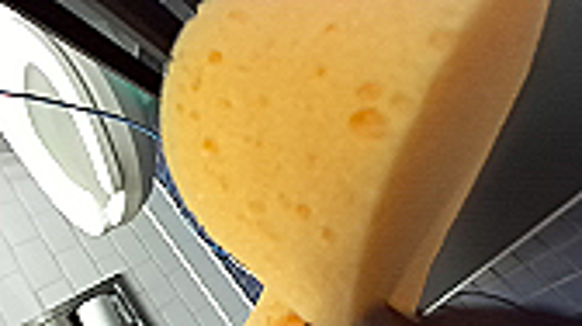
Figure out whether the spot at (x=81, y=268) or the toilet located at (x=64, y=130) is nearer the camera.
toilet located at (x=64, y=130)
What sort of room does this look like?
It looks like a bathroom with tiled surfaces.
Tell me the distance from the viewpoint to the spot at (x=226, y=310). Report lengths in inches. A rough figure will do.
42
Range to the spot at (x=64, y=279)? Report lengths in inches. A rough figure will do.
36
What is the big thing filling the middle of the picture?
A yellow sponge with holes
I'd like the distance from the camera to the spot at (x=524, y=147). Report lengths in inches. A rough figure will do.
11
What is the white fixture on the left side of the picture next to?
It is next to an area of pale, whitish tiles.
